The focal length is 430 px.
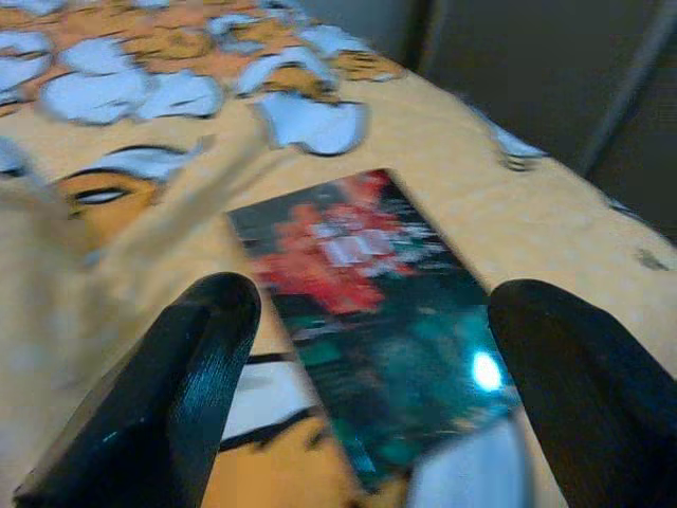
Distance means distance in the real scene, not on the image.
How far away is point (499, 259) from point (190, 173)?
0.242m

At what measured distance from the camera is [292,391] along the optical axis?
0.224 m

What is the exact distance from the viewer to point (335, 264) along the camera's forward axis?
284 millimetres

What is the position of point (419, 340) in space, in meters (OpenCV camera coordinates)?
(0.048, 0.053, 0.254)

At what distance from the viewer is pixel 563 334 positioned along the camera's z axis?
0.074 m

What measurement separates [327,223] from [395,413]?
0.458 ft

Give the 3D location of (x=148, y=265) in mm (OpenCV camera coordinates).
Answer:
(-118, 8, 264)

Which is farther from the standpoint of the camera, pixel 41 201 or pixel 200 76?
pixel 200 76

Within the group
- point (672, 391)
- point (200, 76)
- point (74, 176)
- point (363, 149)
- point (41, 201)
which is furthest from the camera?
point (200, 76)

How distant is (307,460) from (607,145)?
1.113 meters

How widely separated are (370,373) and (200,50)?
51.8 centimetres

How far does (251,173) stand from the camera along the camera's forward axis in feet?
1.120

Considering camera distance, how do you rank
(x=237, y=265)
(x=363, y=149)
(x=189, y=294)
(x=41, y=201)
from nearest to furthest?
1. (x=189, y=294)
2. (x=41, y=201)
3. (x=237, y=265)
4. (x=363, y=149)

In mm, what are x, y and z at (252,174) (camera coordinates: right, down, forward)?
(-69, -62, 341)

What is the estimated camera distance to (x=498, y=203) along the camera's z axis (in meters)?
0.371

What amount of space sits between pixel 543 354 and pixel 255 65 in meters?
0.528

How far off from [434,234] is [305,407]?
0.161 meters

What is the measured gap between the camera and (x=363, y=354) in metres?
0.243

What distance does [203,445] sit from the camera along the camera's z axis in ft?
0.240

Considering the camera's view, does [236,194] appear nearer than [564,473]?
No

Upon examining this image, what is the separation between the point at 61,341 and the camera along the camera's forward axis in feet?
0.561

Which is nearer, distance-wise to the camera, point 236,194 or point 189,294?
point 189,294

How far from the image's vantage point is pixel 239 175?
33.5 cm
